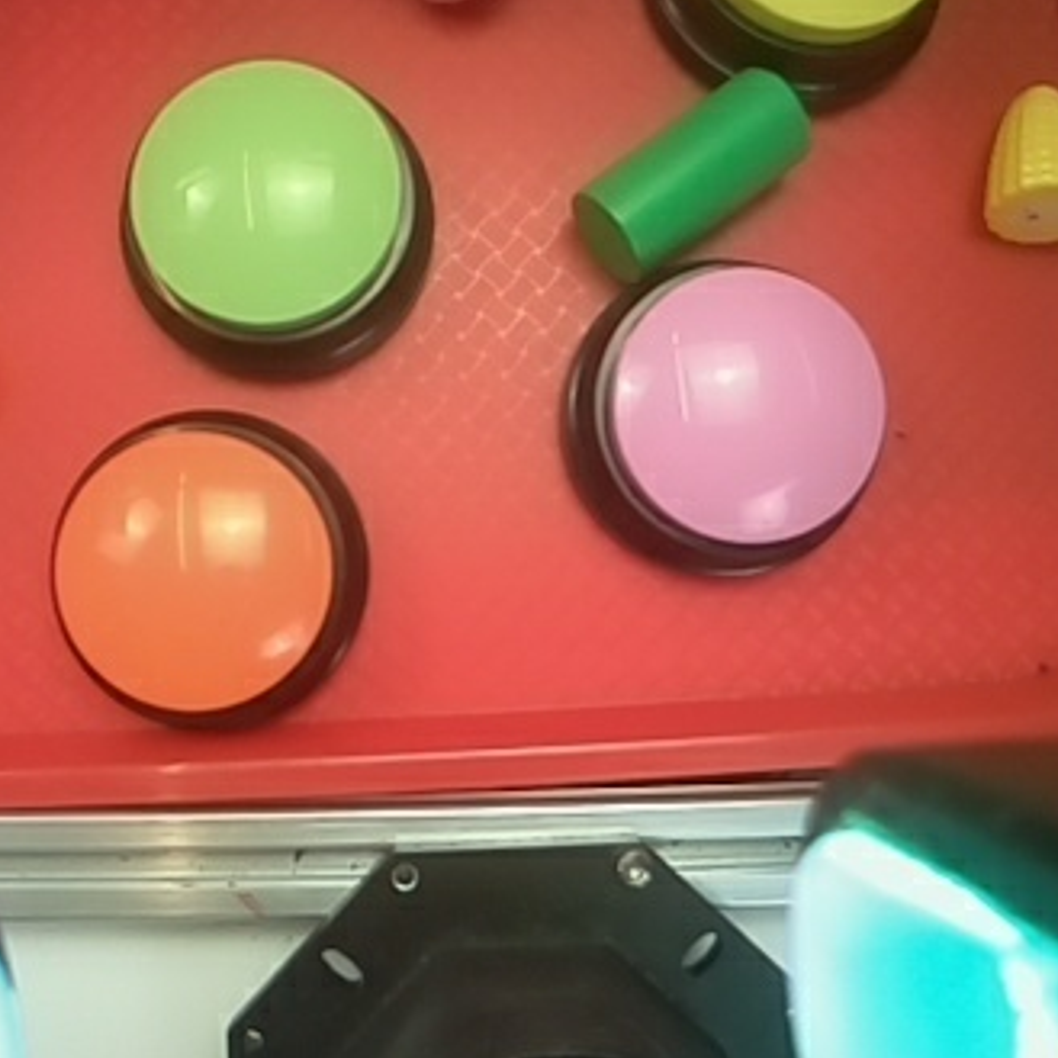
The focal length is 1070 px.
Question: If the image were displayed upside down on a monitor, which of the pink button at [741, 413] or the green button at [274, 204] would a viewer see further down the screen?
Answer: the green button

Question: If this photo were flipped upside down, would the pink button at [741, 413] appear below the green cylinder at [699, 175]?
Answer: no

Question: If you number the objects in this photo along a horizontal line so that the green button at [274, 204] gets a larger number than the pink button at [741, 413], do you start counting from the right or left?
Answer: right

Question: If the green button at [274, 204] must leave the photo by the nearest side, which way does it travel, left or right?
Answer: left

